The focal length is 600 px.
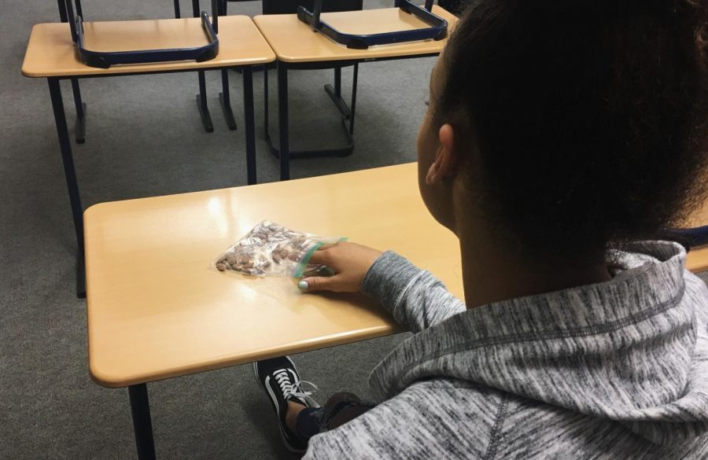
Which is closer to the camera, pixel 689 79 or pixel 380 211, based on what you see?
pixel 689 79

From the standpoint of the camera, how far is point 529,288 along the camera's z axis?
0.62 meters

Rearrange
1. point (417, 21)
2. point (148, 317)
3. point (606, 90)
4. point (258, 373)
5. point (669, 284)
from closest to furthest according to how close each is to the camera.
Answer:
point (606, 90) < point (669, 284) < point (148, 317) < point (258, 373) < point (417, 21)

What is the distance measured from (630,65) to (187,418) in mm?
1490

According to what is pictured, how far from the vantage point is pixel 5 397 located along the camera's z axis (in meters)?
1.66

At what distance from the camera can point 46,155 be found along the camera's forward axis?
2.73 meters

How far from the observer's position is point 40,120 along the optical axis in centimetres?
300

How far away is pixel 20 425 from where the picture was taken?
5.22 feet

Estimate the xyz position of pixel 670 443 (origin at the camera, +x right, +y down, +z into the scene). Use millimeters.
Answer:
(278, 188, 529)

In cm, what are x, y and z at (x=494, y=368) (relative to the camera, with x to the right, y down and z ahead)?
(13, 13, 56)

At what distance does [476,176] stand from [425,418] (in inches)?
9.5

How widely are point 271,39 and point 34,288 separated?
1157 mm

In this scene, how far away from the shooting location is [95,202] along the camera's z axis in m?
2.44

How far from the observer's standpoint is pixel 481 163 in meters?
0.59

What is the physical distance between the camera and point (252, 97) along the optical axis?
7.00ft

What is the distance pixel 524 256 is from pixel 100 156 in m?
2.57

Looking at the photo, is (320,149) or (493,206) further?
(320,149)

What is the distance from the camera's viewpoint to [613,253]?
2.09 ft

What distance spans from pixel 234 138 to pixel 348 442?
101 inches

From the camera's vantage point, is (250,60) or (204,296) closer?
(204,296)

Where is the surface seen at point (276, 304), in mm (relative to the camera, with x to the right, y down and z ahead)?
(-132, 127, 1027)

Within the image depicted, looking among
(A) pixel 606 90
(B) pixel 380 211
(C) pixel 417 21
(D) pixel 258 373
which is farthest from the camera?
(C) pixel 417 21

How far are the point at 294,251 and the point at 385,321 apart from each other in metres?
0.23
